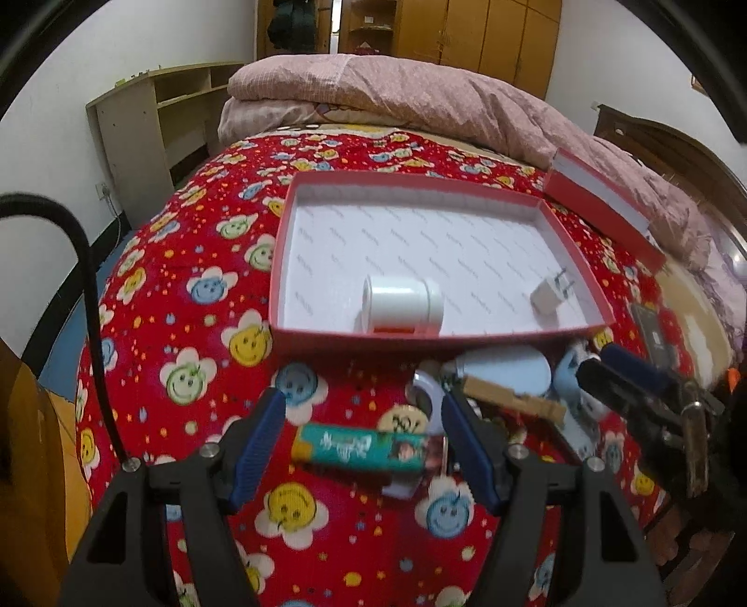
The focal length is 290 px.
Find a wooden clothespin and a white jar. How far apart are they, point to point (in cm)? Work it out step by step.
Wooden clothespin: at (514, 397), depth ≈ 15.1 cm
White jar: at (404, 304), depth ≈ 15.5 cm
Offset across the image ≈ 8.9 cm
Depth offset = 15.5 - 15.1 = 0.4 cm
Distance = √(offset across the image² + depth offset²) = √(8.9² + 0.4²) = 8.9 cm
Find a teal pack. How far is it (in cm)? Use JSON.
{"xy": [360, 448], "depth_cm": 13.2}
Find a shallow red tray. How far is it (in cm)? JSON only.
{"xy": [436, 241], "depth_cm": 24.4}
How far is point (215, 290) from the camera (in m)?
0.193
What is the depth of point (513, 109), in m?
0.543
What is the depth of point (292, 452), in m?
0.137
